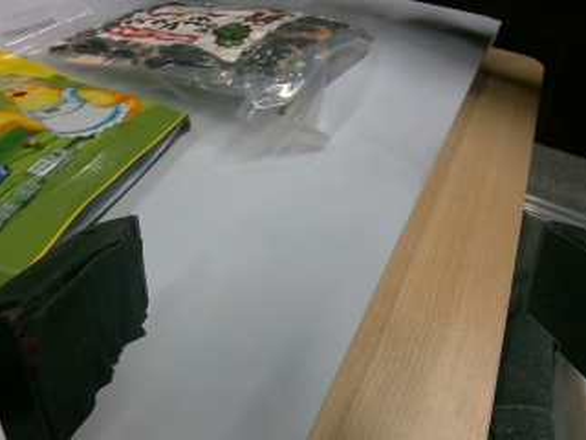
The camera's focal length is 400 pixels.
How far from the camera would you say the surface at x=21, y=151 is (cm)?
18.0
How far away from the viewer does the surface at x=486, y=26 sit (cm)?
39.7
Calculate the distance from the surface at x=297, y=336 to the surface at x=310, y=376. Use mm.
16
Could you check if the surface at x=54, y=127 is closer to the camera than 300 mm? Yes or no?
yes
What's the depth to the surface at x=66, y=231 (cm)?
16.2
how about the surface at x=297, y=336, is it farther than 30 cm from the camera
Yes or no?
no
